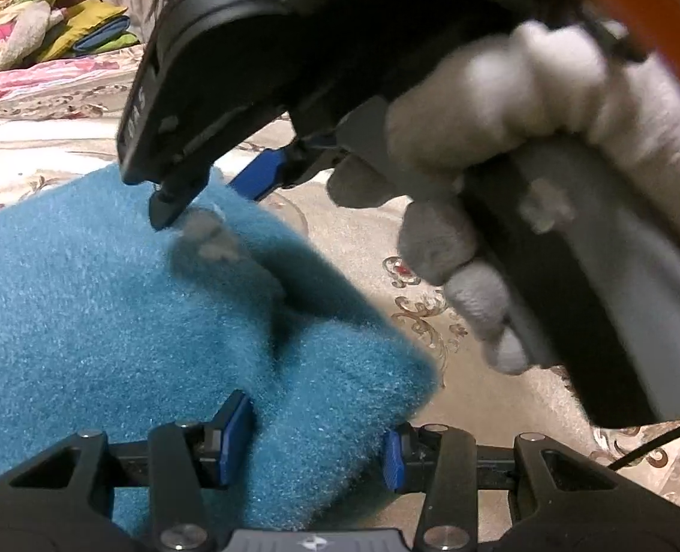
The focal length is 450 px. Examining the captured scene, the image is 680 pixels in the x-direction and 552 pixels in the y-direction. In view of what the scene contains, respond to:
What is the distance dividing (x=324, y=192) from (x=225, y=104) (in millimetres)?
314

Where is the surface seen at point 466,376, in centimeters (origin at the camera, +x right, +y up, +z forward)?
(7.5, -5.8, 25.0)

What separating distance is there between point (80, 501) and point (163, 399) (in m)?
0.080

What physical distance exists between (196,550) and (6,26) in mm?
1709

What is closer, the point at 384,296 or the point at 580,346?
the point at 580,346

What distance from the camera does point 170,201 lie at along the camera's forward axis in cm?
15.4

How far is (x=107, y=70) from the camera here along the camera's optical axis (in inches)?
28.35

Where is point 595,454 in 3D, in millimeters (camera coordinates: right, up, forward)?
(156, -105, 222)

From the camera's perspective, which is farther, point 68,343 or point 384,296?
point 384,296

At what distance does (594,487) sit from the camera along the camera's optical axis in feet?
0.235

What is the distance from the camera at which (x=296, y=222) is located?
362mm

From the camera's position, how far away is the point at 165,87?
0.096 m

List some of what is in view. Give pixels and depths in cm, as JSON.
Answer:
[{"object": "small fuzzy blue garment", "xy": [83, 329], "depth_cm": 14.7}]

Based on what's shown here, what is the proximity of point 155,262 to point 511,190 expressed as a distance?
0.143 metres

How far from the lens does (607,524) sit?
5.5cm

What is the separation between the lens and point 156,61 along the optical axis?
9.6cm

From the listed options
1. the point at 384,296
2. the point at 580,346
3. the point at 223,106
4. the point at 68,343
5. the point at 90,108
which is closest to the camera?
the point at 580,346

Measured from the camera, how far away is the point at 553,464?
83mm
